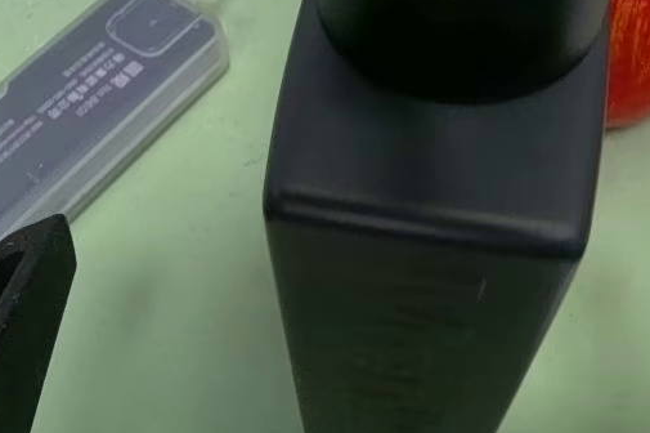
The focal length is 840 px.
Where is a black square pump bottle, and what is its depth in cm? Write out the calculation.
Pixel: (445, 74)
Endpoints: (276, 115), (599, 155)
Span in pixels = √((599 - 276)² + (155 - 115)²) = 325 px
Actual span ≈ 3.3 cm
Distance = focal length · actual span / span in pixels = 840 · 3.3 / 325 = 8.5 cm
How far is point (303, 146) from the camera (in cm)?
8.5
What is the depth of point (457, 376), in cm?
11.2
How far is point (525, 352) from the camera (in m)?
0.101
